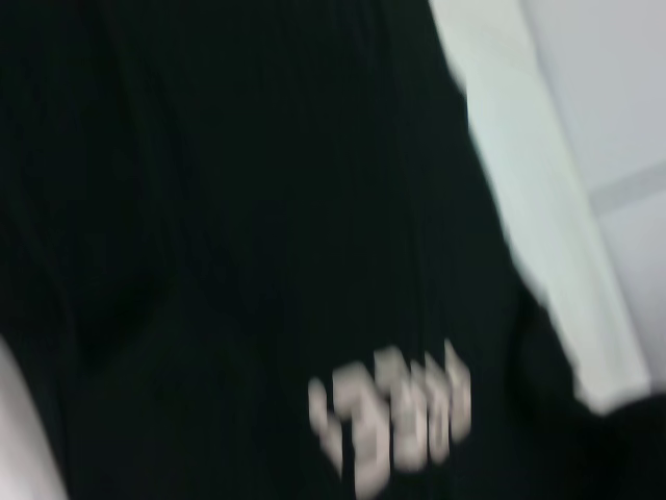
**Question:** Can you tell me which is farther away, the surface at x=603, y=56 or the surface at x=20, y=370?
**Answer:** the surface at x=603, y=56

**Question:** In the actual world, the surface at x=20, y=370 is how far from the surface at x=603, y=56? I need it in millimetres.
**Answer:** 884 millimeters

**Question:** How much further from the lens than the surface at x=40, y=19 is the surface at x=660, y=127? I need it in millimetres.
**Answer:** 585 millimeters

**Question:** How far is the surface at x=569, y=180 from me, looking through this camera? I need it in millimetres.
**Answer:** 906 millimeters

**Question:** the depth at the surface at x=606, y=77? I need it in millimetres.
**Answer:** 884 millimeters

**Question:** Find the distance between the surface at x=620, y=199 and the camera. I need it in millimetres.
**Answer:** 879 millimeters

